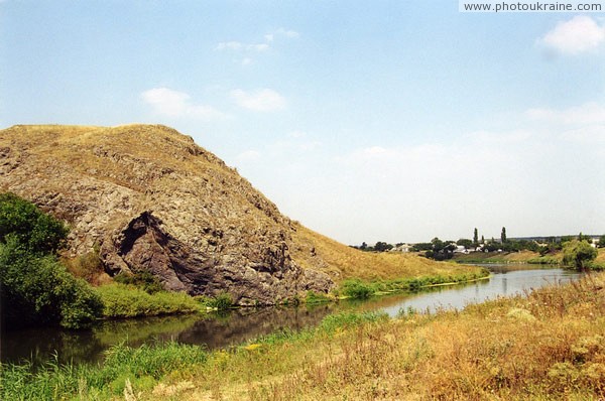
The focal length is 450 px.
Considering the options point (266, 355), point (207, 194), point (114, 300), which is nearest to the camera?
point (266, 355)

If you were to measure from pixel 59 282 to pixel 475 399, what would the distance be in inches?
1409

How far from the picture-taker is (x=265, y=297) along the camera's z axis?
170ft

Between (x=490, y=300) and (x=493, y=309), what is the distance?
3727 millimetres

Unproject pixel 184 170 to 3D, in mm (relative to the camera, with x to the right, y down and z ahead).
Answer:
(-17433, -4377, 65750)

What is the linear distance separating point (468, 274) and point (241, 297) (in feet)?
149

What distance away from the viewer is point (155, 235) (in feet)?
173

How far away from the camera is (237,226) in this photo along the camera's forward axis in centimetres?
5603

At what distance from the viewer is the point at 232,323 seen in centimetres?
3725

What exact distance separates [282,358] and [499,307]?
875cm

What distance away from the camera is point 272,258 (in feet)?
183

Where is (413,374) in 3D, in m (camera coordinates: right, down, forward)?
(2.47, 3.86, 9.91)

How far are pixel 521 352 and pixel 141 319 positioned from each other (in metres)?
36.9

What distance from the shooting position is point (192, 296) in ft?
164

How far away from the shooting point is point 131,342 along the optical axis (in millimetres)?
28516

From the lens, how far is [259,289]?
170 feet

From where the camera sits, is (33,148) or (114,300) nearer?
(114,300)

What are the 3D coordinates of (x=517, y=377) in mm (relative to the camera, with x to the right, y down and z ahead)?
(4166, 3425, 8648)

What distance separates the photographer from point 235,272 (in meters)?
51.1

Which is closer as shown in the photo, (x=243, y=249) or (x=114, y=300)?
(x=114, y=300)

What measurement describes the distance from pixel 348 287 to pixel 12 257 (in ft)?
125

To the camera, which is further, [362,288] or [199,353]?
[362,288]

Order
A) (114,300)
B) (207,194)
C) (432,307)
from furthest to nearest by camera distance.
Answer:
(207,194), (114,300), (432,307)
